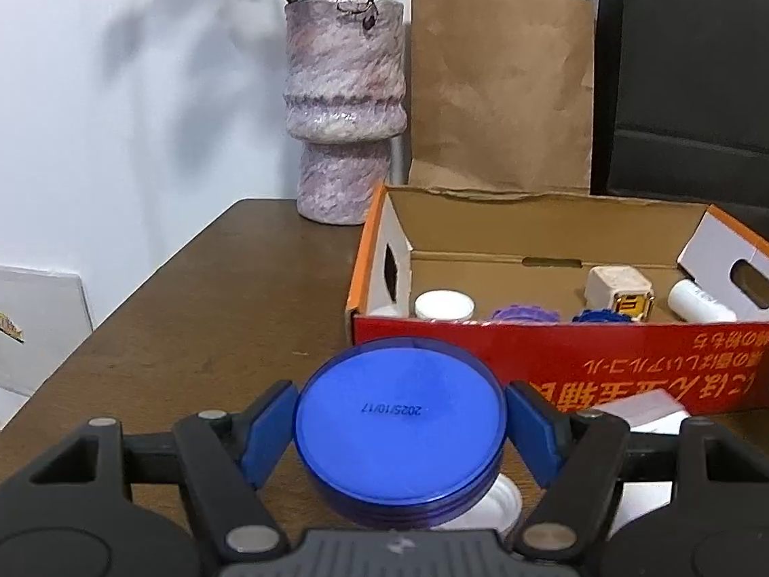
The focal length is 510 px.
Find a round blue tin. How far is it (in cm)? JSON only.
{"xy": [400, 424], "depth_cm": 14.0}
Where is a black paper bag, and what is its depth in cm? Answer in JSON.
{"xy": [702, 53], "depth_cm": 43.6}
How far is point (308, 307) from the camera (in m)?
0.387
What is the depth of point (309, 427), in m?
0.140
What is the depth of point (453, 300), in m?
0.365
